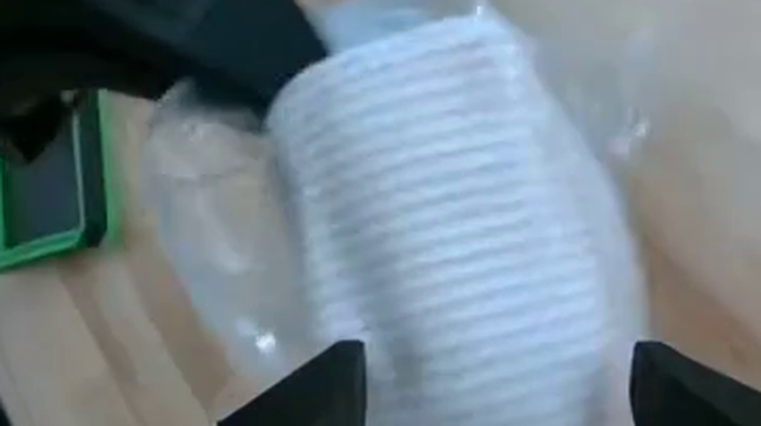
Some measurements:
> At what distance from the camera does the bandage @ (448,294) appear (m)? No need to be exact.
0.12m
